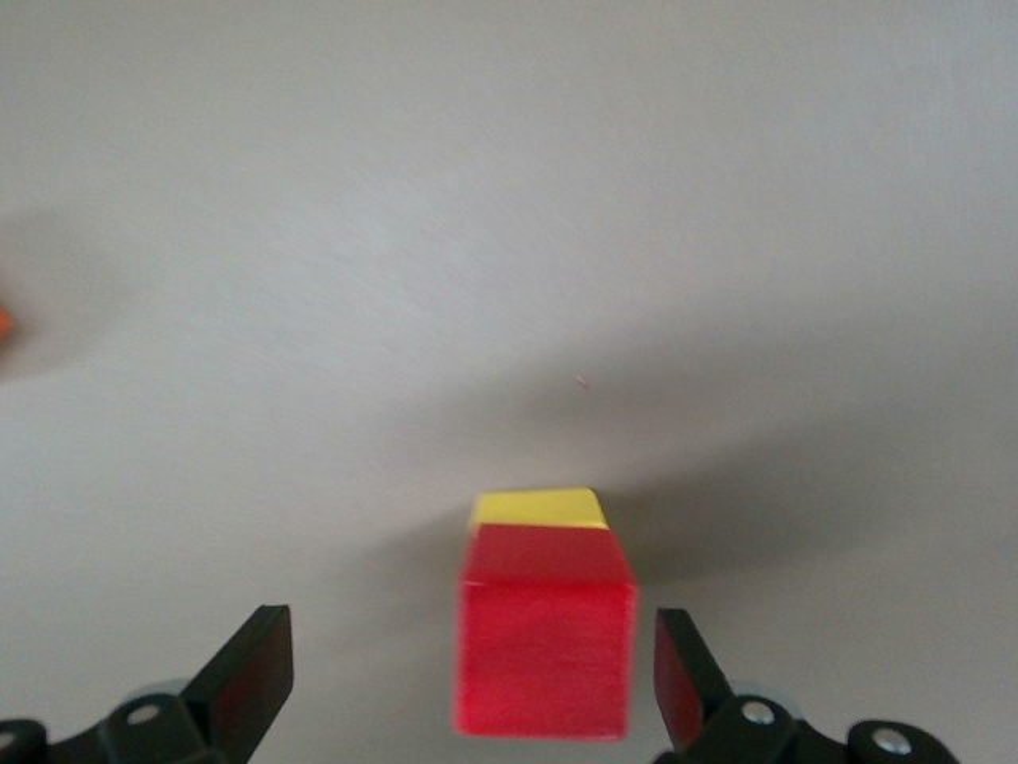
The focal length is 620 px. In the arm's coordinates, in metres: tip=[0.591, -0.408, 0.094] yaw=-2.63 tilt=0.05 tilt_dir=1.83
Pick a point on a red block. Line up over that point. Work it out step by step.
Red block: pixel (544, 645)
Spot straight below the gripper: (476, 615)
Gap right in the image ≈ 0.018 m
Gap up in the image ≈ -0.009 m
Image right, in the arm's axes = (cos(yaw), sin(yaw)) = (cos(-2.63), sin(-2.63)) = (-0.872, -0.490)
Image up, in the arm's axes = (-sin(yaw), cos(yaw)) = (0.490, -0.872)
Move = gap right × image right + gap up × image up = 0.018 × (-0.872, -0.490) + (-0.009) × (0.490, -0.872) = (-0.020, -0.001) m
Goal = tip + move = (0.591, -0.408) + (-0.020, -0.001) = (0.571, -0.409) m
Length of the move = √((-0.020)² + (-0.001)²) = 0.02002 m
Already lined up (within 0.02 m)? 0.02002 ≥ 0.02, so no
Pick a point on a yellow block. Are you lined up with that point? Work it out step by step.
Yellow block: pixel (540, 506)
Spot straight below the gripper: (476, 615)
Gap right in the image ≈ 0.019 m
Gap up in the image ≈ 0.004 m
Image right, in the arm's axes = (cos(yaw), sin(yaw)) = (cos(-2.63), sin(-2.63)) = (-0.872, -0.490)
Image up, in the arm's axes = (-sin(yaw), cos(yaw)) = (0.490, -0.872)
Move = gap right × image right + gap up × image up = 0.019 × (-0.872, -0.490) + 0.004 × (0.490, -0.872) = (-0.015, -0.013) m
Goal = tip + move = (0.591, -0.408) + (-0.015, -0.013) = (0.576, -0.421) m
Length of the move = √((-0.015)² + (-0.013)²) = 0.01985 m
Lined up (within 0.02 m)? 0.01985 < 0.02, so yes
